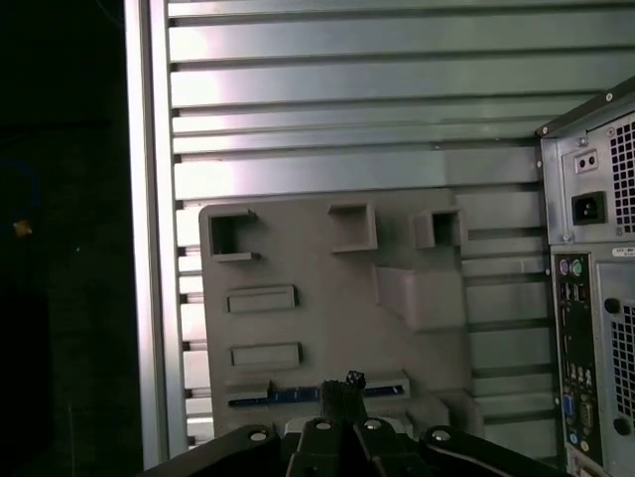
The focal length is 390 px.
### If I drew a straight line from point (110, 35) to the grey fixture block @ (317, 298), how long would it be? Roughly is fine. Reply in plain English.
Straight line: 1257 millimetres.

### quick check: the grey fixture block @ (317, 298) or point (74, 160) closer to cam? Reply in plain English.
The grey fixture block @ (317, 298) is nearer the lens.

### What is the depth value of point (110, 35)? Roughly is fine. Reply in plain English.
1181 millimetres or so.

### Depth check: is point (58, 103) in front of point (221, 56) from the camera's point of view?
No.

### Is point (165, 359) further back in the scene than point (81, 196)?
No.

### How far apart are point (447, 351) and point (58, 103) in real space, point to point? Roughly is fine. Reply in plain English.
About 1324 millimetres apart.

